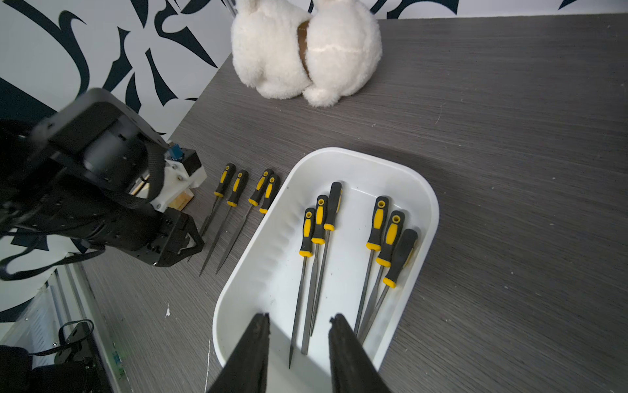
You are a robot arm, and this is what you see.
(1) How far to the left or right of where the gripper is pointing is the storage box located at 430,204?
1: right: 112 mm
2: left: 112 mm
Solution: 1
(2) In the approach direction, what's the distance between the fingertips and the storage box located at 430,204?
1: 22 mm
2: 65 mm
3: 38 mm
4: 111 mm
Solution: 4
